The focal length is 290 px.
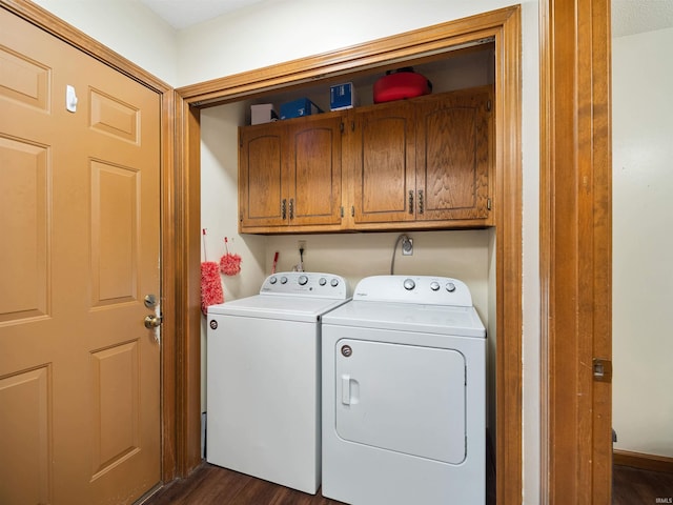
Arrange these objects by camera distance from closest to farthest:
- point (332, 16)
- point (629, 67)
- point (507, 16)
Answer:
point (629, 67)
point (507, 16)
point (332, 16)

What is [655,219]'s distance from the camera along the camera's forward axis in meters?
0.73

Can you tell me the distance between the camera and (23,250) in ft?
3.36

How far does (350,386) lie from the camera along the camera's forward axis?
1428mm

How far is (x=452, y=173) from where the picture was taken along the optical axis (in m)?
1.67

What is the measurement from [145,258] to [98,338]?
0.40 meters

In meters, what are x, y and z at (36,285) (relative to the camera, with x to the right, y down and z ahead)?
(-1.10, 0.12, 1.06)

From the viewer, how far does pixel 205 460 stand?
5.73 ft

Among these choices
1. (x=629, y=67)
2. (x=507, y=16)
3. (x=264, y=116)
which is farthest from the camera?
(x=264, y=116)

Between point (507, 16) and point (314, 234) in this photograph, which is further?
point (314, 234)

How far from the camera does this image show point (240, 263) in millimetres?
2096

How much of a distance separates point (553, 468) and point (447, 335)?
53 cm

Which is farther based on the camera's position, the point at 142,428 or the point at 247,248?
the point at 247,248

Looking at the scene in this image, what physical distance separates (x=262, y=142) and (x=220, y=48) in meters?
0.65

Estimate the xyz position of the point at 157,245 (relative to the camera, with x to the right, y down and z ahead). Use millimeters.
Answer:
(-943, -36, 1519)

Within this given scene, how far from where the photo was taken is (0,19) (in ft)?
3.15

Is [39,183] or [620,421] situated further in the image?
[39,183]

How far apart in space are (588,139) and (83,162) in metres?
1.77

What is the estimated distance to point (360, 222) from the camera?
187 cm

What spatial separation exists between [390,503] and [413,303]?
1.01 meters

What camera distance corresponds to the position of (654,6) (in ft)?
2.38

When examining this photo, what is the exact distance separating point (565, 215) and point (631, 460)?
69cm

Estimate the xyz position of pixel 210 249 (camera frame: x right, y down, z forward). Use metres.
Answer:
(-0.81, -0.02, 1.87)
